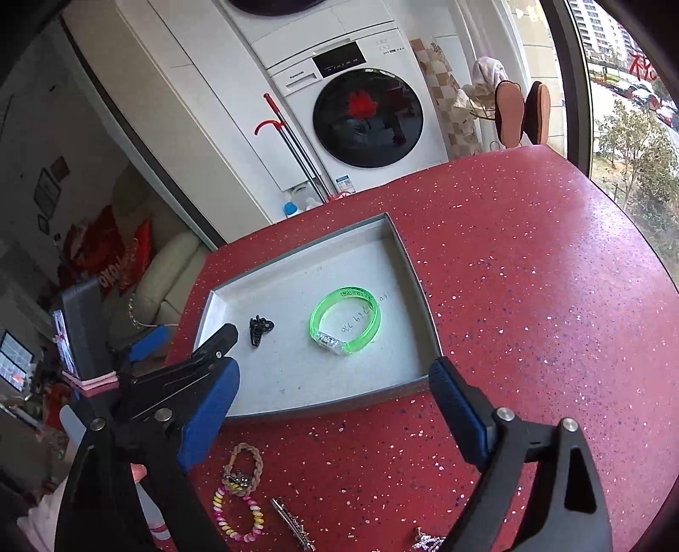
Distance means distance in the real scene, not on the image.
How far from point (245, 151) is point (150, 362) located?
4.350 feet

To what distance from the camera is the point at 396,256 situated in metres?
0.30

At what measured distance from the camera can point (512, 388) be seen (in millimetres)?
163

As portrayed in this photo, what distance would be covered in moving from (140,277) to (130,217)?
0.56 m

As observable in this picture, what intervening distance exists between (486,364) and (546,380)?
0.06 m

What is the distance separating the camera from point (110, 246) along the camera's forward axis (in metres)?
1.50

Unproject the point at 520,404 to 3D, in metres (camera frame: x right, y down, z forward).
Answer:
(0.148, 0.090, 0.152)

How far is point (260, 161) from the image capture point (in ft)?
3.88

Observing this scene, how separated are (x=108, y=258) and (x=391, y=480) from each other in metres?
2.27

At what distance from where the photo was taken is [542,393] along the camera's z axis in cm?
14.6

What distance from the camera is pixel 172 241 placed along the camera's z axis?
106.2cm

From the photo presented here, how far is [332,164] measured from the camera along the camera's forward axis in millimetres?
1163

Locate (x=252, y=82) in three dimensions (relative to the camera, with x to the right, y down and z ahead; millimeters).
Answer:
(-354, -921, 849)

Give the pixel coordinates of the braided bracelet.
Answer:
[243,467]

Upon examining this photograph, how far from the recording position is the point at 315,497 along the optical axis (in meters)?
0.17

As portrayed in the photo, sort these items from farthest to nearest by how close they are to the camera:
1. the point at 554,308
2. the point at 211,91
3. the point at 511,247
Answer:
the point at 211,91, the point at 511,247, the point at 554,308

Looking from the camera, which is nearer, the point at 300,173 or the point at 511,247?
the point at 511,247

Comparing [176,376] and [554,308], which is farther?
[554,308]
